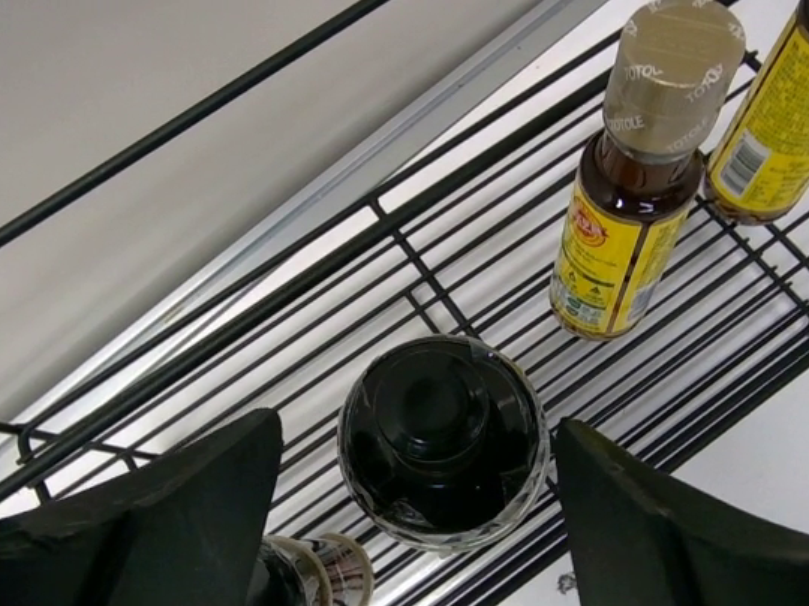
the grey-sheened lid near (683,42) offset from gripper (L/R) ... 6.2 cm to the right
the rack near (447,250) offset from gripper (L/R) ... 1.0 cm to the right
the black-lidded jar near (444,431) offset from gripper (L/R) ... 0.7 cm to the right
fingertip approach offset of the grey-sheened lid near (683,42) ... 6.1 cm
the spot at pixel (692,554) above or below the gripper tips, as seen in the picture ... below
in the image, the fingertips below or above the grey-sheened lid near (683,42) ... below
